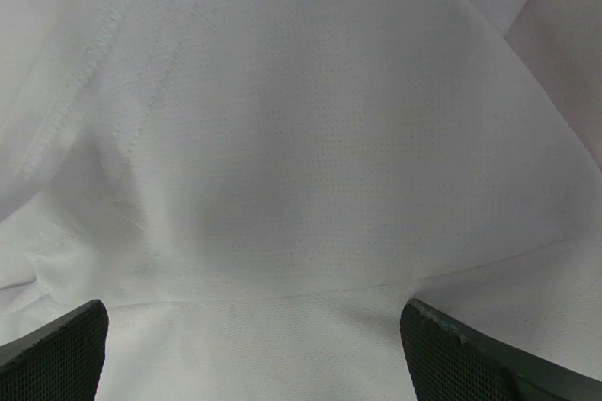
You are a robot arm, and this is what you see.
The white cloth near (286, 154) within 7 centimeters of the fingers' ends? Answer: Yes
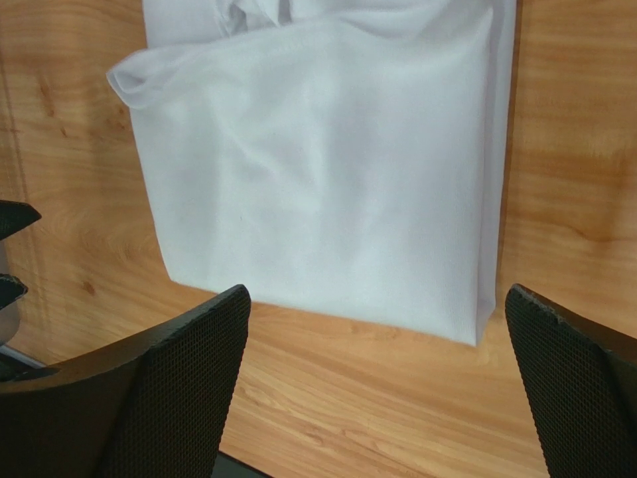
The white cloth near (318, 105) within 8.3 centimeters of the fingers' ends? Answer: No
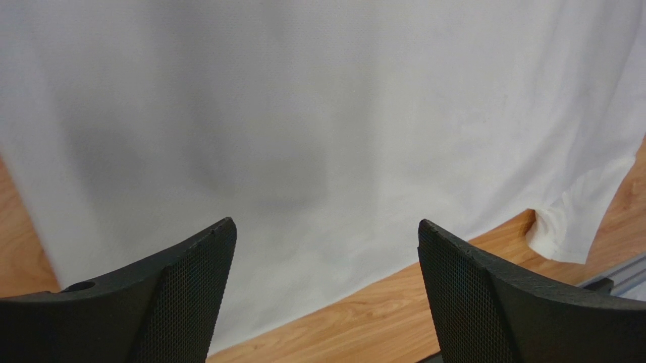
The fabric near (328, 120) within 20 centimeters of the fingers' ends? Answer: Yes
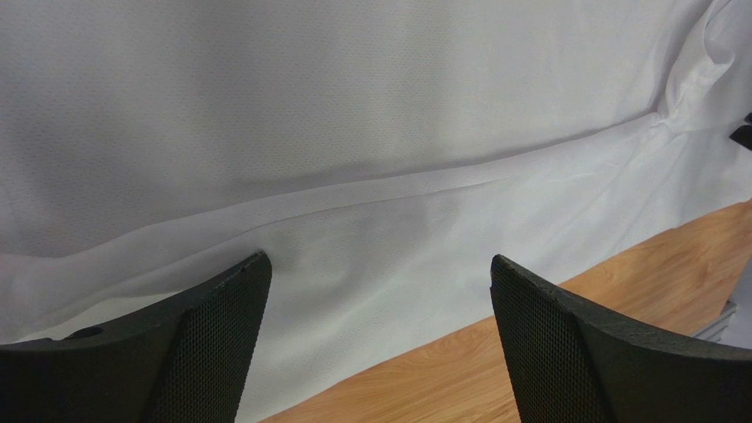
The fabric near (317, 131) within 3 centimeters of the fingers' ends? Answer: No
